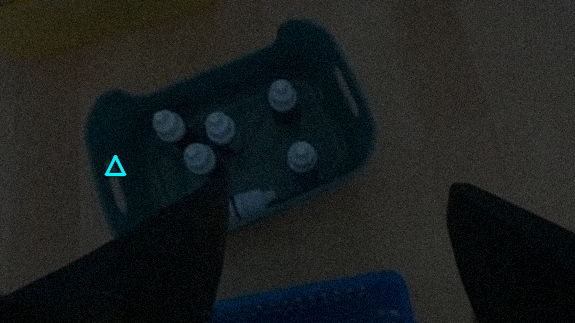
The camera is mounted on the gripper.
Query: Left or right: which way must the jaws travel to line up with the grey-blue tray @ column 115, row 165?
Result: left
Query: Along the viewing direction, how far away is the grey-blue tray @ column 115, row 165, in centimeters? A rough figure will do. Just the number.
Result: 29
